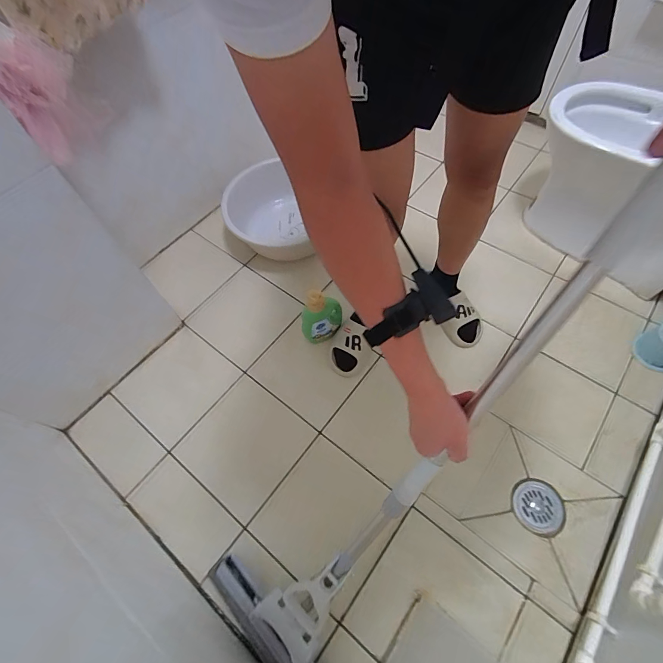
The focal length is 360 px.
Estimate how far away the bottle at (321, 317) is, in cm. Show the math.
Endpoints: (317, 291), (317, 343)
Real size: about 15.4 cm
Size in the image = 343 - 291 = 52 px
Depth = focal length * real size / size in the image = 360 * 15.4 / 52 = 106.6 cm
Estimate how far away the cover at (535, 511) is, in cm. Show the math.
Endpoints: (539, 479), (539, 536)
Real size: about 14.5 cm
Size in the image = 536 - 479 = 57 px
Depth = focal length * real size / size in the image = 360 * 14.5 / 57 = 91.6 cm
